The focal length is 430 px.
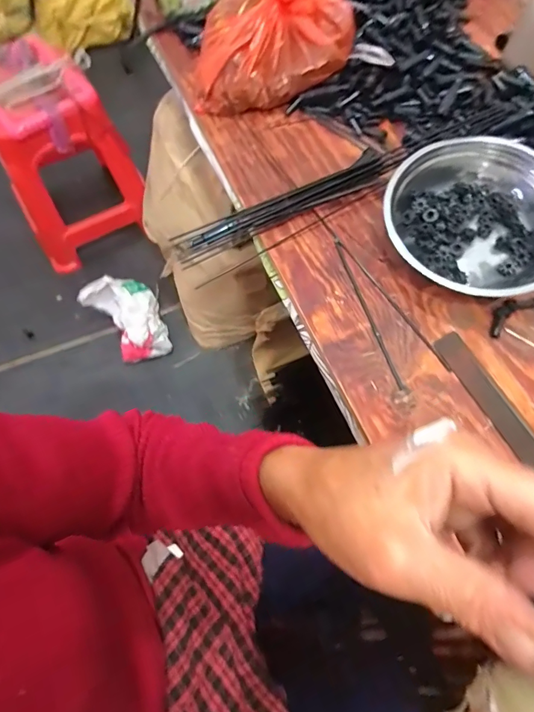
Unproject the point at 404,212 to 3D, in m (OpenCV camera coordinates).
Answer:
(0.182, -0.192, 0.563)

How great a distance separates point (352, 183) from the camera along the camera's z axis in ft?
1.960

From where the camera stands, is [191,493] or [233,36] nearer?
[191,493]

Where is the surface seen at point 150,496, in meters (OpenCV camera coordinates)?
(-0.087, 0.103, 0.324)

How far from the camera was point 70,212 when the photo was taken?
1761 mm

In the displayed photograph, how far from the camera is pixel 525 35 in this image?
0.683m

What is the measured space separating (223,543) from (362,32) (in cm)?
84.5

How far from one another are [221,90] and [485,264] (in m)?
0.474

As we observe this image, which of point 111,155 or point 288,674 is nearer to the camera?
point 288,674

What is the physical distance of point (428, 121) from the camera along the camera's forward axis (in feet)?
2.176

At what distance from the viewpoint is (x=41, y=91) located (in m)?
1.097

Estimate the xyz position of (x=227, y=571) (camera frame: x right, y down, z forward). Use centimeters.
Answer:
(-4.5, 24.3, 49.8)

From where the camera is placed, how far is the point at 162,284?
1.449 metres

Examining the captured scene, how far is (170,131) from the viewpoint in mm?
950

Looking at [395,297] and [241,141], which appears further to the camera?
[241,141]

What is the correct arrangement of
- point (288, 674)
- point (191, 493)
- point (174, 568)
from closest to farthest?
point (191, 493), point (174, 568), point (288, 674)

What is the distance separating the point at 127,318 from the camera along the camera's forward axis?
1.297 meters

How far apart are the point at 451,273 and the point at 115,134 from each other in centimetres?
102.5

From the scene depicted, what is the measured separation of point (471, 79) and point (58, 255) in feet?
4.219

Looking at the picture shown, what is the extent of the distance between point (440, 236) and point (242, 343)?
0.844 metres

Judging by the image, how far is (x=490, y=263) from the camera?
552 mm

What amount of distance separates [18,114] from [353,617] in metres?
1.370

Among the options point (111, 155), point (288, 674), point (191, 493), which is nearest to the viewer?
point (191, 493)
